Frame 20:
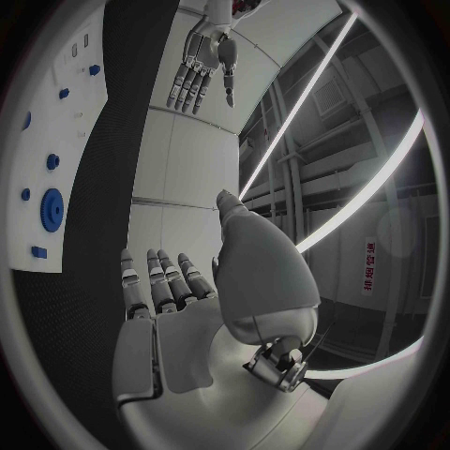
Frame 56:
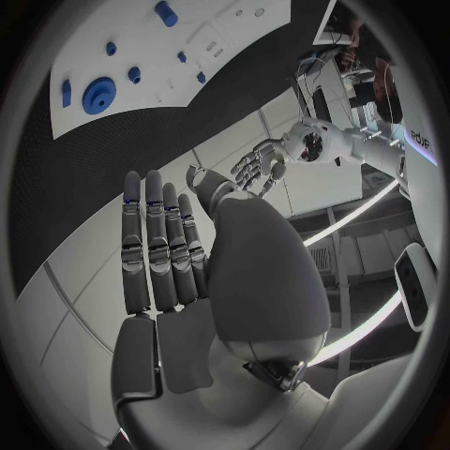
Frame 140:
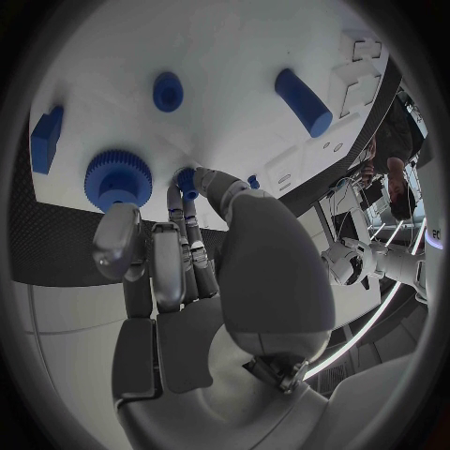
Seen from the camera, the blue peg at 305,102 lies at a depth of 1.9 inches.
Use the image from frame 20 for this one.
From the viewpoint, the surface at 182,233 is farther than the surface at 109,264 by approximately 17.6 inches.
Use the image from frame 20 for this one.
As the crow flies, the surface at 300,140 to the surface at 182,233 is 121.9 inches.
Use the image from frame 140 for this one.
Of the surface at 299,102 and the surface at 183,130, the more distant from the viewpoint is the surface at 183,130.
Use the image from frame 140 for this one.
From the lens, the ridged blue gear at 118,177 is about 3.0 inches away.
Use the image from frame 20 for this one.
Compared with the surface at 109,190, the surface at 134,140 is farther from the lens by 8.5 inches.
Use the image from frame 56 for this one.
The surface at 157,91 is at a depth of 8.2 inches.
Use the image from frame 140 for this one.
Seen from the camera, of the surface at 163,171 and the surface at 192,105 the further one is the surface at 163,171.
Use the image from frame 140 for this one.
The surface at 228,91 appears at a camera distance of 2.6 inches.
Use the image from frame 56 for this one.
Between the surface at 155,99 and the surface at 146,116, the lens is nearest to the surface at 155,99.
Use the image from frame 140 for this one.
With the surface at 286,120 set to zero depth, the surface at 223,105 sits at -1.0 inches.
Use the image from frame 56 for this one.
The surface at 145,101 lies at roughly 8.4 inches from the camera.
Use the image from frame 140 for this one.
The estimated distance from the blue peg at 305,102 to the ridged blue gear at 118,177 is 5.1 inches.
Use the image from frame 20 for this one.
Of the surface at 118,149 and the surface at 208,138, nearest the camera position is the surface at 118,149.
